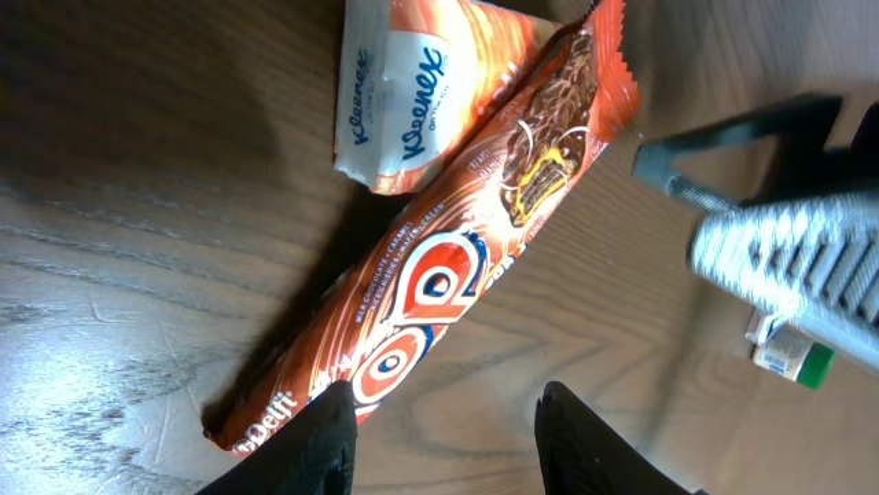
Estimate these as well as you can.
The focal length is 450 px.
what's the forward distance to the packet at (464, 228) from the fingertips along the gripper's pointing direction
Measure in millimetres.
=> Approx. 50 mm
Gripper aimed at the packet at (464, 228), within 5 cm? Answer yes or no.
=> Yes
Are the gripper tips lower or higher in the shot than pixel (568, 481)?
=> Higher
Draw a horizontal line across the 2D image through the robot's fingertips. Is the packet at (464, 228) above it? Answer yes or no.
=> Yes
